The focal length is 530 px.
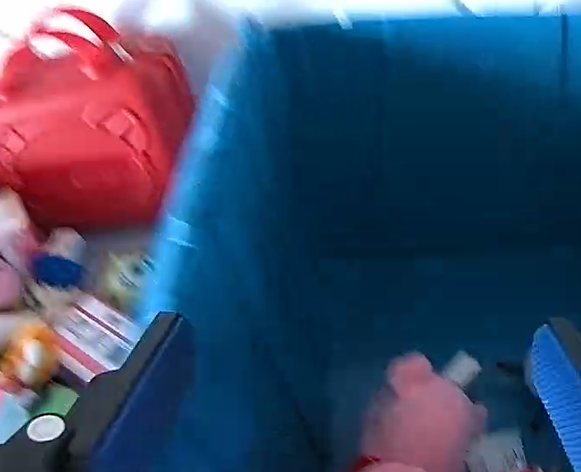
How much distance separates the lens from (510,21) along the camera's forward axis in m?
0.395

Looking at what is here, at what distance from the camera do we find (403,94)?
17.80 inches

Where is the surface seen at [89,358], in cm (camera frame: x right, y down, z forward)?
(-20.7, 12.7, 50.7)

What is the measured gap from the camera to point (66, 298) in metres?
0.588

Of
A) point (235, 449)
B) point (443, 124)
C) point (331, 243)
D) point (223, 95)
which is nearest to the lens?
point (235, 449)

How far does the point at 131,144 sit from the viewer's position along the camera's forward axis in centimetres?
58.8

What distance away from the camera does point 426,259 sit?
57.9cm

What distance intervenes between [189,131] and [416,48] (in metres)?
0.315

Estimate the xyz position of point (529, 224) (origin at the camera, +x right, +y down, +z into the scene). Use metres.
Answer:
(0.260, -0.009, 0.536)

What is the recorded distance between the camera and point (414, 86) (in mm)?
447

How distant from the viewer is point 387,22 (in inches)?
16.23

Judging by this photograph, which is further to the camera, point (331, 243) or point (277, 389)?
point (331, 243)

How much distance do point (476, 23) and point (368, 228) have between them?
242 mm

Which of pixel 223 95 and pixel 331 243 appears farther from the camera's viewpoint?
pixel 331 243

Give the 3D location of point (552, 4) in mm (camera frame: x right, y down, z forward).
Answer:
(361, -320, 621)

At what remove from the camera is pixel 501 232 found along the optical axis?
54.5 cm

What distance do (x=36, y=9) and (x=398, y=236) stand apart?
57.5 centimetres

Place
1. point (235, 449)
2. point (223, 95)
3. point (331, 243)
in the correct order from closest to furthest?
point (235, 449) < point (223, 95) < point (331, 243)

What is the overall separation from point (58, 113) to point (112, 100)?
7.3cm

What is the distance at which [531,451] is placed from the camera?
40.9 cm

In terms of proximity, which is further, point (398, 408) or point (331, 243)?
point (331, 243)

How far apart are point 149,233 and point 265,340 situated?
37.8cm

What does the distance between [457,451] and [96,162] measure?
49.9 cm
